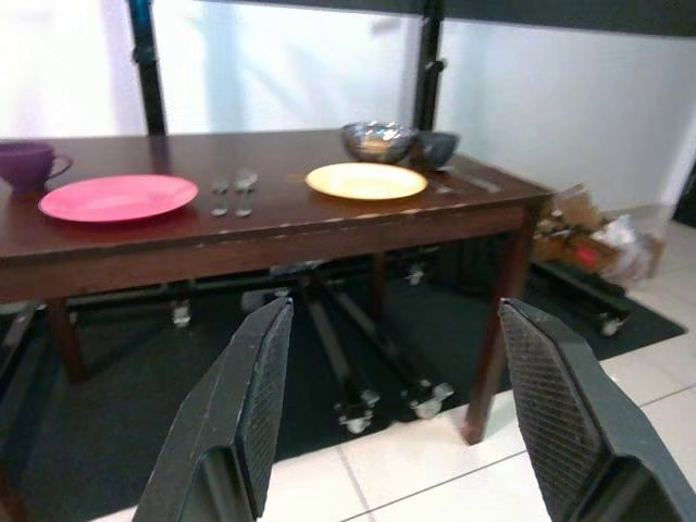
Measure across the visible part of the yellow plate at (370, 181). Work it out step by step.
Actual span ≈ 19.7 cm
Endpoints: (306, 178), (426, 184)
Apparent span = √((426 − 306)² + (184 − 178)²) = 120 px
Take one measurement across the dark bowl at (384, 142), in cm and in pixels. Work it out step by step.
Actual span ≈ 13.6 cm
Endpoints: (343, 140), (411, 144)
Apparent span = √((411 − 343)² + (144 − 140)²) = 68 px
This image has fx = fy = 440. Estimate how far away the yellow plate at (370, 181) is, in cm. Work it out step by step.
Distance = focal length × actual span / apparent span = 440 × 19.7 / 120 = 72.2 cm
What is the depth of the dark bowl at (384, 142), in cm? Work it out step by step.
Distance = focal length × actual span / apparent span = 440 × 13.6 / 68 = 88.0 cm
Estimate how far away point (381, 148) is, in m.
0.849
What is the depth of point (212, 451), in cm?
6.3
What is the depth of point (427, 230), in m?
0.682
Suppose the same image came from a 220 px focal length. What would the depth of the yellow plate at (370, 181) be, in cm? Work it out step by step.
Distance = focal length × actual span / apparent span = 220 × 19.7 / 120 = 36.1 cm
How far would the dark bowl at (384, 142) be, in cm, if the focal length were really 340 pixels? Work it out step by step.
Distance = focal length × actual span / apparent span = 340 × 13.6 / 68 = 68.0 cm
